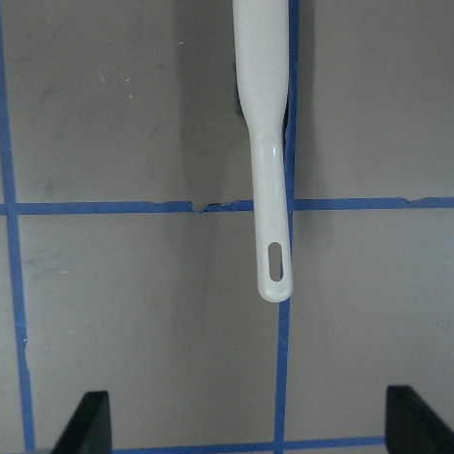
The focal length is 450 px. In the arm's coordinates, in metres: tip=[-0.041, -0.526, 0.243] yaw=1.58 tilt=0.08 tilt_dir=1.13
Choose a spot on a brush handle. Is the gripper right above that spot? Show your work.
Brush handle: at (262, 20)
Going straight down, the gripper lands at: (206, 262)
Error right in the image ≈ 0.041 m
Error up in the image ≈ 0.185 m
Image right, in the arm's axes = (cos(yaw), sin(yaw)) = (cos(1.58), sin(1.58)) = (-0.009, 1.000)
Image up, in the arm's axes = (-sin(yaw), cos(yaw)) = (-1.000, -0.009)
Move = error right × image right + error up × image up = 0.041 × (-0.009, 1.000) + 0.185 × (-1.000, -0.009) = (-0.185, 0.039) m
New position = tip + move = (-0.041, -0.526) + (-0.185, 0.039) = (-0.226, -0.487) m
Distance to move = √((-0.185)² + 0.039²) = 0.189 m
Lined up (within 0.02 m)? 0.189 ≥ 0.02, so no
